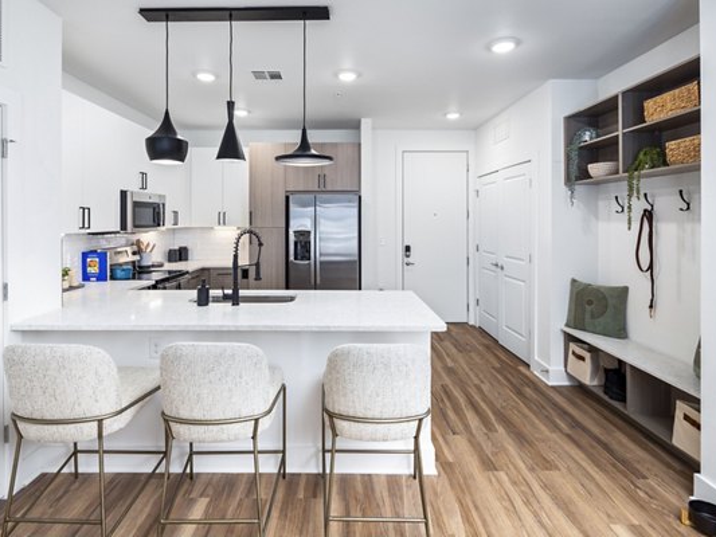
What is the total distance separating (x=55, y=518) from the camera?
213 centimetres

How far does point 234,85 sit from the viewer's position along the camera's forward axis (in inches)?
168

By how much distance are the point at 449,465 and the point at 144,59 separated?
3484mm

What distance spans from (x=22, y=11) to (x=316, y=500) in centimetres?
283

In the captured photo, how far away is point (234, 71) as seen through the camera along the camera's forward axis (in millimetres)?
3898

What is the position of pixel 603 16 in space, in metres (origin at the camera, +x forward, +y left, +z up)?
(2.95, -1.45, 1.49)

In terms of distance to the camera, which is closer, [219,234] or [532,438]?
[532,438]

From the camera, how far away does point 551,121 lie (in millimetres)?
4148

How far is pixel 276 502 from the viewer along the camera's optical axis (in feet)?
7.58

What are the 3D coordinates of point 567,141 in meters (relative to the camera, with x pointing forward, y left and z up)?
(4.03, -1.70, 1.03)

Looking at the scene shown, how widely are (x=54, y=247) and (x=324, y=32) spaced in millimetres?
2091

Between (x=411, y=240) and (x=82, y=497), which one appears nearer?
(x=82, y=497)

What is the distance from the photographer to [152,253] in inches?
220

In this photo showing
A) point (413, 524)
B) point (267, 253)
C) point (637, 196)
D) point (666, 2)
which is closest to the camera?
point (413, 524)

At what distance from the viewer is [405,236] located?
20.8 ft

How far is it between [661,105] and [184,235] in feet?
17.1

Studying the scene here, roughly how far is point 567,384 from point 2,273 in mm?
4034

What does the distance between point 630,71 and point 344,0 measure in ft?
7.63

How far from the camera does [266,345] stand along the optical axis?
257 centimetres

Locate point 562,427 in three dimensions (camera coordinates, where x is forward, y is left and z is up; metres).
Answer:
(3.27, -1.34, -1.05)

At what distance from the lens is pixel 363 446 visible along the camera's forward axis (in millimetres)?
2602

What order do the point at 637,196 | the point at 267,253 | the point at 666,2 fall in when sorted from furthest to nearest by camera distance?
the point at 267,253 > the point at 637,196 > the point at 666,2

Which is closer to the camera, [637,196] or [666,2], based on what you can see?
[666,2]
